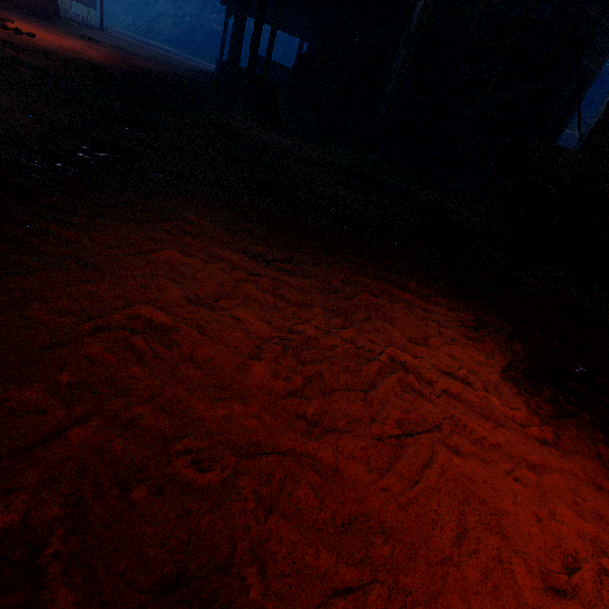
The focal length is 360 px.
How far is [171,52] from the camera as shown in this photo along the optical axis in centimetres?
3337

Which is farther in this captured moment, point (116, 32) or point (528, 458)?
point (116, 32)

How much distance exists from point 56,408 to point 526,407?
2.36m

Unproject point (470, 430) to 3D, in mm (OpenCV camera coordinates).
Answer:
(847, 646, 1766)

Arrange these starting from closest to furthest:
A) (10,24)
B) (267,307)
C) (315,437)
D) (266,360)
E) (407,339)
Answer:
(315,437), (266,360), (267,307), (407,339), (10,24)

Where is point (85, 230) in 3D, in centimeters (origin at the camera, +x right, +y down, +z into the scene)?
(-135, -45, 233)

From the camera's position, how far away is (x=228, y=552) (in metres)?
1.03

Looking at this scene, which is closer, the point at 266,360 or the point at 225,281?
the point at 266,360

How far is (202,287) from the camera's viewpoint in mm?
2174

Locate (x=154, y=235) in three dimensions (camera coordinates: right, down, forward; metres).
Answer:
(-1.02, -0.47, 2.55)

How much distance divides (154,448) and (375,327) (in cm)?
154

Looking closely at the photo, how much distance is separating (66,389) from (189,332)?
0.55 metres

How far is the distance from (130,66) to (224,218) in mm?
11626

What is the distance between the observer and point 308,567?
41.2 inches

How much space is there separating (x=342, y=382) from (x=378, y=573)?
850 mm

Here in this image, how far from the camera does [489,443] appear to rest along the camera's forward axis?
173 cm

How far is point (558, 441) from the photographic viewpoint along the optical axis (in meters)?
1.91

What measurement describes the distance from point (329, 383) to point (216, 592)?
98cm

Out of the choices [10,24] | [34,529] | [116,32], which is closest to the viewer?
[34,529]

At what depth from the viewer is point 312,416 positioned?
1.56 m

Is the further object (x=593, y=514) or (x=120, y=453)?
(x=593, y=514)

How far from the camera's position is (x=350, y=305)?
99.8 inches

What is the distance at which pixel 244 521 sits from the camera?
1102 mm
